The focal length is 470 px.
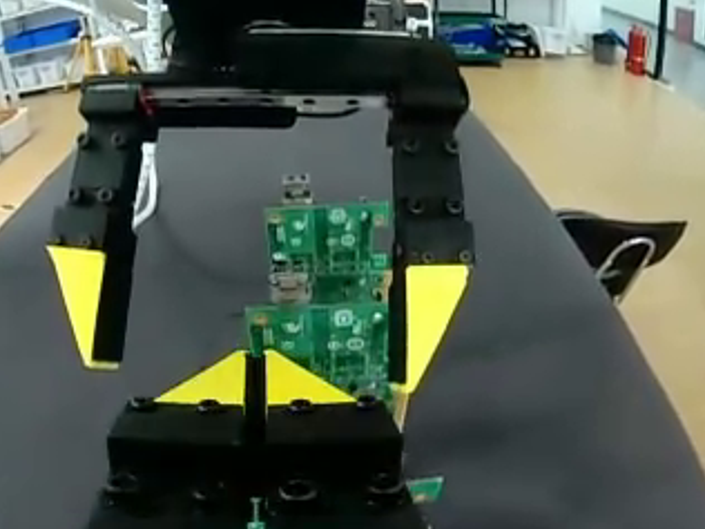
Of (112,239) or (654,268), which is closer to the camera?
(112,239)

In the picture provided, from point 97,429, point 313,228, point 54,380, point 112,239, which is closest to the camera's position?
point 112,239

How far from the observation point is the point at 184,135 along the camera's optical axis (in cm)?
70.7

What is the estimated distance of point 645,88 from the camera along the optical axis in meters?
3.168

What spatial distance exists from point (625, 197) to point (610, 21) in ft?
10.756

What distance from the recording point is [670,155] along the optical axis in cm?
222.1

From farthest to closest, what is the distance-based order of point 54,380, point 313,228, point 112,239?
point 54,380
point 313,228
point 112,239

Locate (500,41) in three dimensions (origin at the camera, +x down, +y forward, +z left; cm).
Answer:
(-188.3, 367.7, -137.7)

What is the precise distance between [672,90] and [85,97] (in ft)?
14.340

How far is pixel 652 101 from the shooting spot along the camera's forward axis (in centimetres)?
293.1

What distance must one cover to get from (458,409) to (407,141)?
0.224 m

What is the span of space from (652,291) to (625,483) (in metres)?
1.478

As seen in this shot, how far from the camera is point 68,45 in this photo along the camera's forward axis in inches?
140.92

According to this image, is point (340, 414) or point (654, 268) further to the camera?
point (654, 268)

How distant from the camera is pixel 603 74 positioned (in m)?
3.446

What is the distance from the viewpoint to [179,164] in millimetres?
625

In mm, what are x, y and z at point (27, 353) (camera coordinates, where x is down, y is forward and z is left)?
(90, 333, 273)

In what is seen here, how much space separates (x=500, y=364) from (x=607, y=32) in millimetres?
4802

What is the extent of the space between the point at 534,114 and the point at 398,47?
115.41 inches

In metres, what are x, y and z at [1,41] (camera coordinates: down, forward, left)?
(-2.202, 3.434, 3.574)

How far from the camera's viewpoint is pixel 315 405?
8.9 cm

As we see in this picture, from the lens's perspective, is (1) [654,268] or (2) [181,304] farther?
(1) [654,268]

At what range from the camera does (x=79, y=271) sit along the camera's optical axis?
0.409ft
